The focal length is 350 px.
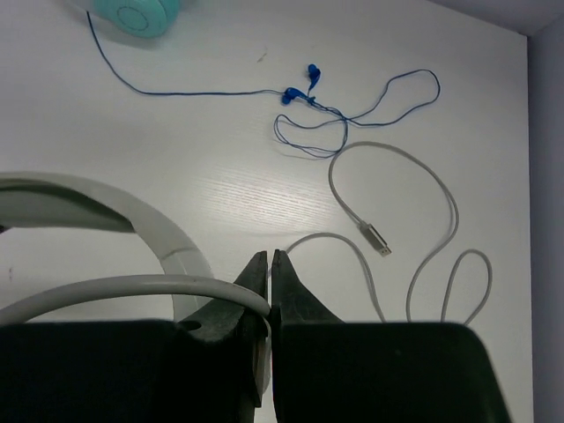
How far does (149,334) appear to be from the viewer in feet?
0.109

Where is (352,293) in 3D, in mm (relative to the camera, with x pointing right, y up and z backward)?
(88, -101, -443)

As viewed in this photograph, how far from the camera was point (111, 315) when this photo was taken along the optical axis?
37.2 cm

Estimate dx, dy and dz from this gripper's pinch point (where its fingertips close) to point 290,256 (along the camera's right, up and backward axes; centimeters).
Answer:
(1.3, -3.3, -28.2)

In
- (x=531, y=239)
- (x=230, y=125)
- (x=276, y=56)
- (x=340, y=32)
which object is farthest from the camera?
(x=531, y=239)

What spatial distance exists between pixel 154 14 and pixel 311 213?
0.960ft

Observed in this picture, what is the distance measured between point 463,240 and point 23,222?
510 mm

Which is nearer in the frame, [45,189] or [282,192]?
[45,189]

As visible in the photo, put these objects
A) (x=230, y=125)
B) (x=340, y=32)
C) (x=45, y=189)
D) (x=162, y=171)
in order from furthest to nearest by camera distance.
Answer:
(x=340, y=32), (x=230, y=125), (x=162, y=171), (x=45, y=189)

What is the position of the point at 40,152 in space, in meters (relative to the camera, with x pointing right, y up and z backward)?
(-0.268, 0.068, -0.381)

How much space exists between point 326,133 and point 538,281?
394 millimetres

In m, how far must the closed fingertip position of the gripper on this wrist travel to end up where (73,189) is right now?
0.096

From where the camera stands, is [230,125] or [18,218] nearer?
[18,218]

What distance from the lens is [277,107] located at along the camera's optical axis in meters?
0.461

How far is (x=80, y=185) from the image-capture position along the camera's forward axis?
160 mm

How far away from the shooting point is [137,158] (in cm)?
40.6

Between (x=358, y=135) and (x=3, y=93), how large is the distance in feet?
1.403

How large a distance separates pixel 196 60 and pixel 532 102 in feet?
1.811

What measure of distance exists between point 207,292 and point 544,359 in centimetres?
58.9

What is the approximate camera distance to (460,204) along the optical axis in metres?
0.508

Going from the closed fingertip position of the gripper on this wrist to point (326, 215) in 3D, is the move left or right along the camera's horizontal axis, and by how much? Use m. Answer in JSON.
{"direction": "right", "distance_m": 0.061}

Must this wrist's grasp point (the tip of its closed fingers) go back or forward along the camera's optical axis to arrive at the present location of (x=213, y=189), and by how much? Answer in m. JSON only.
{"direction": "forward", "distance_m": 0.273}

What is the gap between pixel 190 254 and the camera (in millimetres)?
158

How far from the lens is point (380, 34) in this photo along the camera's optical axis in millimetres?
526

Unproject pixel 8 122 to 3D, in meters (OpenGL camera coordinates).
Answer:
(-0.302, 0.101, -0.377)

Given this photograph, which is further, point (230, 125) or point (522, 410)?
point (522, 410)

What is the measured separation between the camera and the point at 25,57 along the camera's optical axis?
1.290ft
